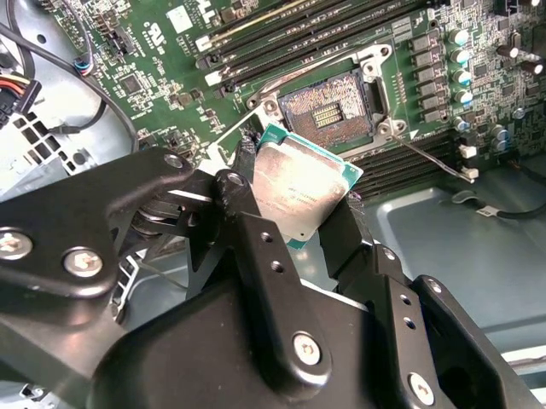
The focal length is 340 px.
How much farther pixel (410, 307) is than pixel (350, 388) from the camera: 2.3 centimeters.
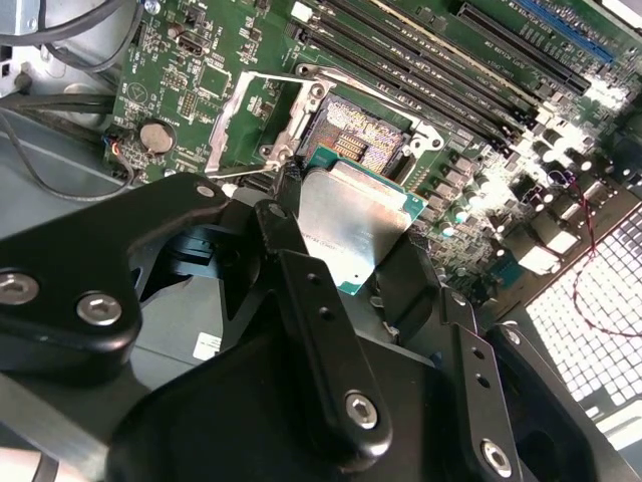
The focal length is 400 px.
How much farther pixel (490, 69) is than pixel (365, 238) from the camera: 7.8 centimeters.
